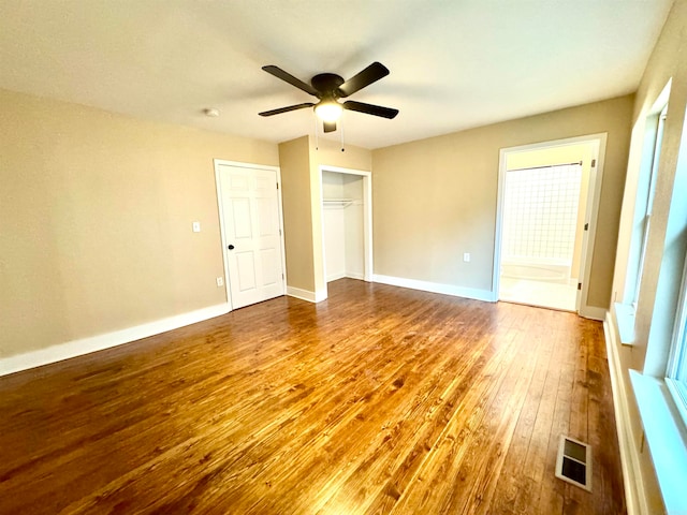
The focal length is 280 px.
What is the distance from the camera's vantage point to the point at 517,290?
15.0 feet

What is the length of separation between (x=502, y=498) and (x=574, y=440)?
0.67 metres

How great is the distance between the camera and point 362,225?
5480 mm

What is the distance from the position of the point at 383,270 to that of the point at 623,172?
3.41 metres

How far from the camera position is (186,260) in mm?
3545

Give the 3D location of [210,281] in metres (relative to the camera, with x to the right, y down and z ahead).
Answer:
(-1.80, 0.33, 3.80)

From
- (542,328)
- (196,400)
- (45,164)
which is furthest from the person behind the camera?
(542,328)

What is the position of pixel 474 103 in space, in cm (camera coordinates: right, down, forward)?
(139, -163, 296)

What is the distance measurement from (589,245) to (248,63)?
3.97 meters

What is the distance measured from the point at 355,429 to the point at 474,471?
0.68 metres

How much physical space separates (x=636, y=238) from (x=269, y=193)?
419 cm

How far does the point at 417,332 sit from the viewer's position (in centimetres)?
315

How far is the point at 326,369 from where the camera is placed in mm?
2451

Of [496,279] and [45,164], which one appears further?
[496,279]

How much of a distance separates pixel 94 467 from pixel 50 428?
65cm

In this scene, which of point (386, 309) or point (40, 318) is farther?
point (386, 309)

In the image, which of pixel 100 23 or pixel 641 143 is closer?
pixel 100 23

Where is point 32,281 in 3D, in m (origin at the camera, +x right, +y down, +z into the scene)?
(-2.85, 0.22, 2.57)

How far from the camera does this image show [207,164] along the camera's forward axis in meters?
3.62

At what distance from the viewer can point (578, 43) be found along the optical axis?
1923 millimetres

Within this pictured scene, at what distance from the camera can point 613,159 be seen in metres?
3.04

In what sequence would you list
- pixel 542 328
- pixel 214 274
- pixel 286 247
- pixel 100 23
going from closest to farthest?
pixel 100 23
pixel 542 328
pixel 214 274
pixel 286 247

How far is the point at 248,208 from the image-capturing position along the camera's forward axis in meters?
4.10
